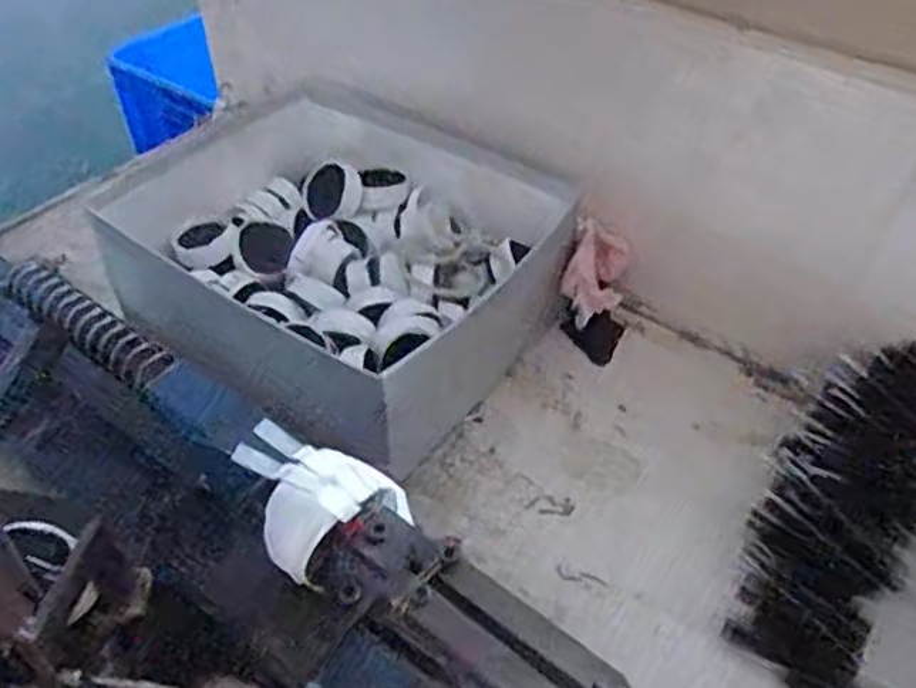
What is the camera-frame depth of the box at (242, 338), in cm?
67.3
